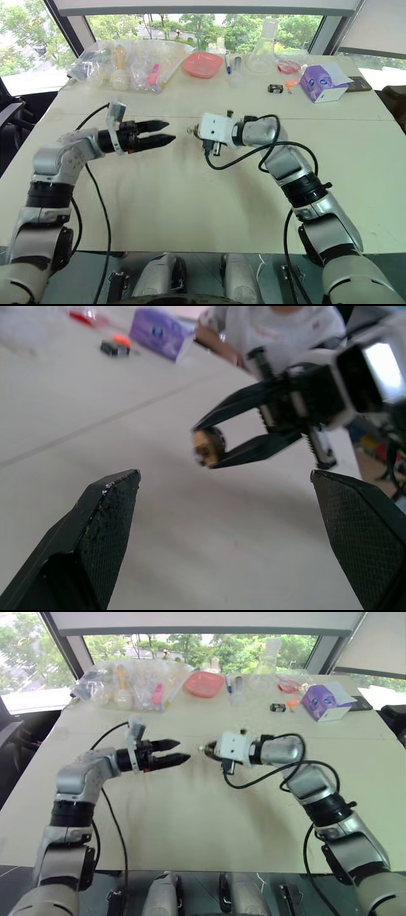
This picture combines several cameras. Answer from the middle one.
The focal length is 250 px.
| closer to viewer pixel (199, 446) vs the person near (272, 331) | Pixel (199, 446). |
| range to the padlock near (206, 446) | 18 cm. |
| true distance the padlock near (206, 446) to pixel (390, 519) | 12 cm. |
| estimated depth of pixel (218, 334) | 90 cm. |
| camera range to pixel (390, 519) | 6 cm. |
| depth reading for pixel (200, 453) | 18 cm. |
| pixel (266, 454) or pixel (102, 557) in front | Pixel (102, 557). |
